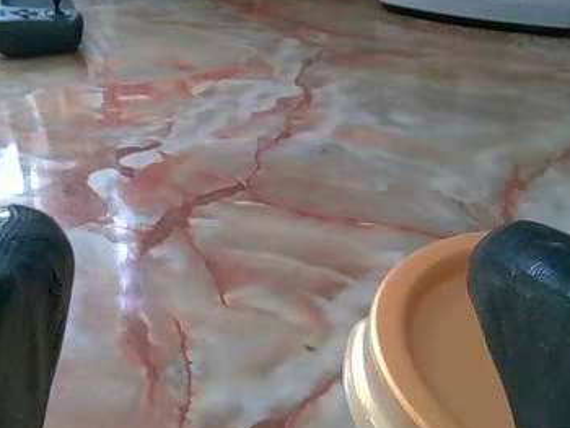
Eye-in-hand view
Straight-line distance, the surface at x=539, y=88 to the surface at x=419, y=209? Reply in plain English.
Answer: Taking depth into account, the surface at x=539, y=88 and the surface at x=419, y=209 are 26.3 centimeters apart.
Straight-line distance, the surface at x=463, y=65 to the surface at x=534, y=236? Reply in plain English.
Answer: Taking depth into account, the surface at x=463, y=65 and the surface at x=534, y=236 are 54.6 centimeters apart.
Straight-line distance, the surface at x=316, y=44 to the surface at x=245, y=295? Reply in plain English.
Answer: Taking depth into account, the surface at x=316, y=44 and the surface at x=245, y=295 are 41.2 centimeters apart.
